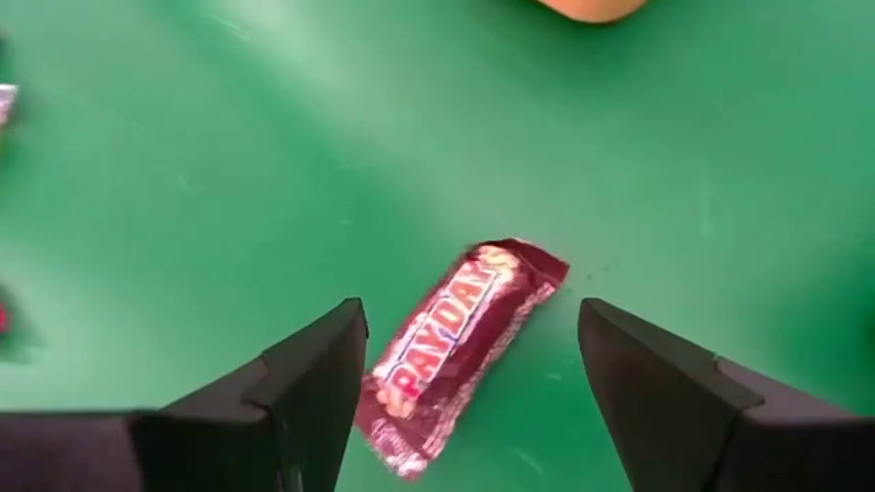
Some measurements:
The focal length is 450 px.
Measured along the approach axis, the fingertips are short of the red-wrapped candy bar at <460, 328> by 3.6 centimetres.
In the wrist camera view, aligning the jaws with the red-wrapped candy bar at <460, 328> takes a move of 0.2 centimetres to the left and 2.4 centimetres down.
